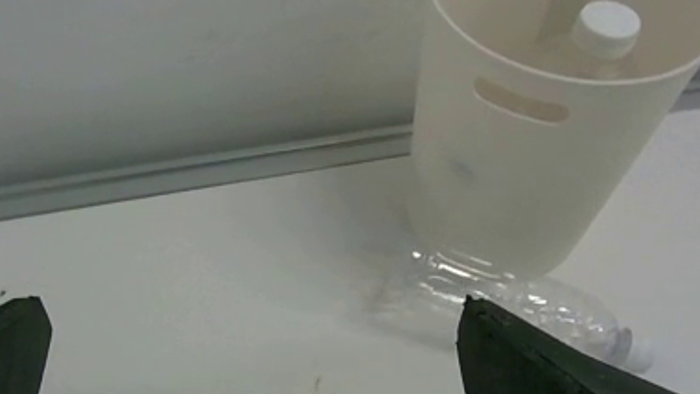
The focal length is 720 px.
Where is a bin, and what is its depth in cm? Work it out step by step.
Position in the image: (548, 135)
Opposite edges: (427, 4), (638, 156)
Size in pixels = √((638 − 427)² + (156 − 4)²) = 260 px
Physical size ≈ 17.9 cm
Depth = focal length × physical size ÷ size in pixels = 720 × 17.9 ÷ 260 = 49.6 cm
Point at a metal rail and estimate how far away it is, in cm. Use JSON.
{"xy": [163, 173], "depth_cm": 71.3}
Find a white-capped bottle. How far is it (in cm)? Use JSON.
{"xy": [603, 24], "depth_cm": 46.4}
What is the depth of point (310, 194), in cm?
68.2
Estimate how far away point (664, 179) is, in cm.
68.4
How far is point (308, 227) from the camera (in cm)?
65.9
